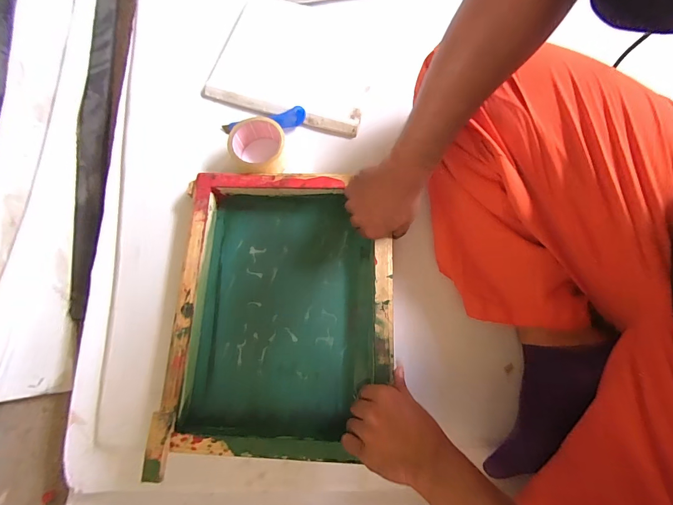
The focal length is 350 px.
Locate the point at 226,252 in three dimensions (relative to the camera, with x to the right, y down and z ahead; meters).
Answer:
(-0.176, 0.000, 0.553)

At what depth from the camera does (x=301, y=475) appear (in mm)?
476

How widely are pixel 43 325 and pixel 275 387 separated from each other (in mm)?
423

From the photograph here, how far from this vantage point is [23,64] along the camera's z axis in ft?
2.271

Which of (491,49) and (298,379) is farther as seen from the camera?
(298,379)

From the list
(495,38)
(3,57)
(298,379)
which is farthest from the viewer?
(3,57)

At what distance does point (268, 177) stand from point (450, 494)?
457 mm

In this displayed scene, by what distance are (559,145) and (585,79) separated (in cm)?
7.4

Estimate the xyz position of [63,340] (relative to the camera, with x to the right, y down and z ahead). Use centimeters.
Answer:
(-45.2, 14.6, 57.6)

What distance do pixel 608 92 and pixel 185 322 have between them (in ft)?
1.942

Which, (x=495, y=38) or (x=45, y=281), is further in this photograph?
(x=45, y=281)

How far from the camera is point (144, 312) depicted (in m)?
0.547

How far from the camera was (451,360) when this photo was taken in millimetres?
517

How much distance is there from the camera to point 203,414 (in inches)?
18.75

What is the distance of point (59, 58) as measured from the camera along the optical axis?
0.721m

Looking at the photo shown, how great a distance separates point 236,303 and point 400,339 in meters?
0.256

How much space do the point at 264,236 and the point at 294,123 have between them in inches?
8.05

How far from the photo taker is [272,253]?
549 millimetres

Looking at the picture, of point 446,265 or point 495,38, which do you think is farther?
point 446,265

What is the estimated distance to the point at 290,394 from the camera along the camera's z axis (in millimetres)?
491

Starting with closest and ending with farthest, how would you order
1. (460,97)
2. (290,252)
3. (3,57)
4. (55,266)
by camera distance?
(460,97)
(290,252)
(55,266)
(3,57)

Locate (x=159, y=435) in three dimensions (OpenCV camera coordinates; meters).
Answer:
(-0.221, 0.228, 0.433)

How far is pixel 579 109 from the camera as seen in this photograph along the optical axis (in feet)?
1.291
